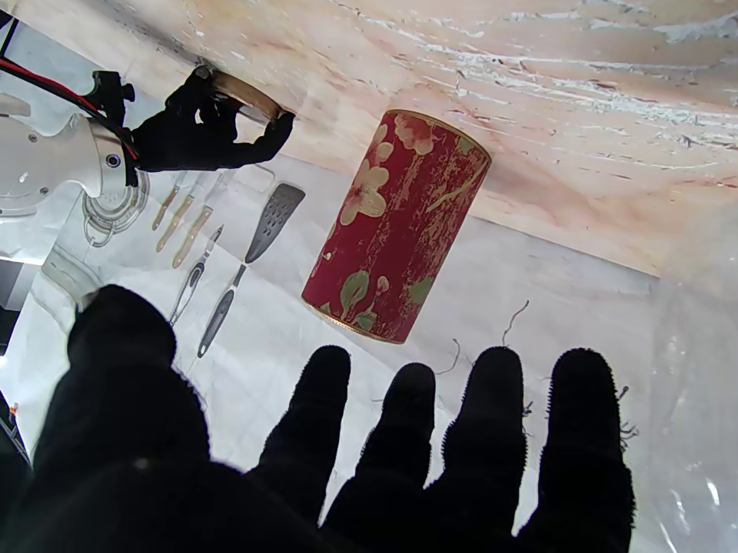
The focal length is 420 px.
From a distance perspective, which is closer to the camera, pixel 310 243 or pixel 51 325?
pixel 310 243

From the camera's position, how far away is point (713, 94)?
0.548 ft

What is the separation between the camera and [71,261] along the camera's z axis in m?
1.10

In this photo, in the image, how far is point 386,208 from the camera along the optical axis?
1.051ft

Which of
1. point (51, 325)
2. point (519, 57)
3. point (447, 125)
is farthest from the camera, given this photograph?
point (51, 325)

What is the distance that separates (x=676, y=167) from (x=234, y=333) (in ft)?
2.24

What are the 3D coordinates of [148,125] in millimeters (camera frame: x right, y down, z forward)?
(-229, -157, 434)

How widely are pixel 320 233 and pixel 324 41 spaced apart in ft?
1.52

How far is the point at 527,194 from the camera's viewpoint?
0.40 metres

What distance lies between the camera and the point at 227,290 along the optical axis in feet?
2.59

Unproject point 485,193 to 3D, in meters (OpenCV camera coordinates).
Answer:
(0.126, -0.090, 0.462)

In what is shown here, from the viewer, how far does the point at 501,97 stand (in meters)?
0.24

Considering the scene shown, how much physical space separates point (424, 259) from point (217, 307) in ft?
1.86

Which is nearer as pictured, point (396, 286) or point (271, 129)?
point (396, 286)

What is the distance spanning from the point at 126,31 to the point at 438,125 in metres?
0.40

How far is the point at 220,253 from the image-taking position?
83.1cm

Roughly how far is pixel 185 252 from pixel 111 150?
0.52 m

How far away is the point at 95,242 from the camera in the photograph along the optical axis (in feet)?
3.55

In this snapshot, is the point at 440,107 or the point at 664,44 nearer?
the point at 664,44

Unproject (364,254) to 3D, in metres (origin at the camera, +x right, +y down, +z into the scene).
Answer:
(-0.003, -0.017, 0.323)

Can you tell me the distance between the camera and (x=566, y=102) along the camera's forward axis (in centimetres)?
21.8

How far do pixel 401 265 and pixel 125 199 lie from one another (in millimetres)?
1005

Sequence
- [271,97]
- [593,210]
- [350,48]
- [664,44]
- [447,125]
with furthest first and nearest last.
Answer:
[271,97]
[593,210]
[447,125]
[350,48]
[664,44]
